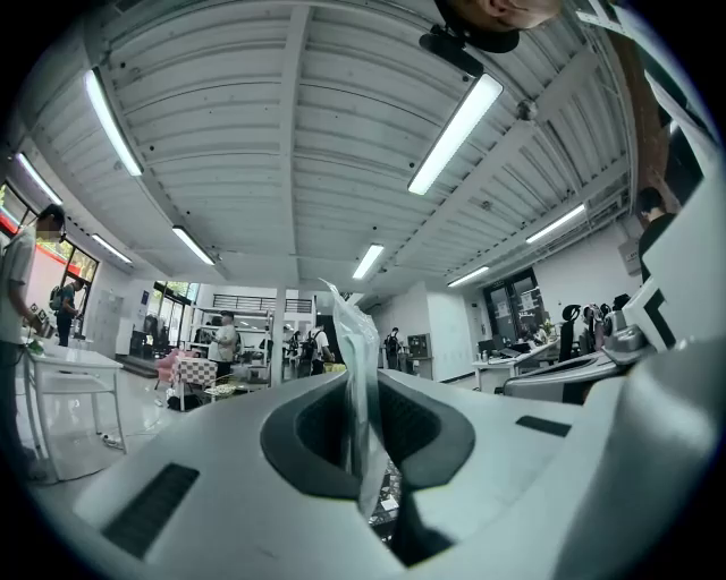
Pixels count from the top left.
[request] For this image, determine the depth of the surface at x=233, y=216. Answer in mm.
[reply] About 2099 mm.
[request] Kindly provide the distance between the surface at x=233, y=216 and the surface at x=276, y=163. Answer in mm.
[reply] About 1210 mm.
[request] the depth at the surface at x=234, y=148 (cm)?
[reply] About 119.9 cm.
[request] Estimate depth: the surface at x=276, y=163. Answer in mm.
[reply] About 1484 mm.
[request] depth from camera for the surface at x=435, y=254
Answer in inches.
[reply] About 135.7 in.
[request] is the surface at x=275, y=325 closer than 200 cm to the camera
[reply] No.
